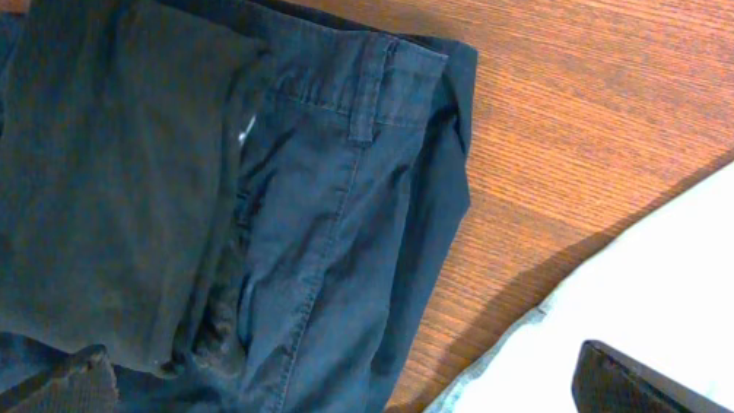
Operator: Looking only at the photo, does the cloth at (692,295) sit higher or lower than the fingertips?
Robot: The cloth at (692,295) is higher in the photo.
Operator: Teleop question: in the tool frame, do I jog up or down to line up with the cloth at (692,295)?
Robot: It's down.
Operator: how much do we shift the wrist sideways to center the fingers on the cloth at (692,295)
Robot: For the cloth at (692,295): 17.4 centimeters right.
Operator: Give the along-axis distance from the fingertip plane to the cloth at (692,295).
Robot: That'd be 12.2 centimeters.
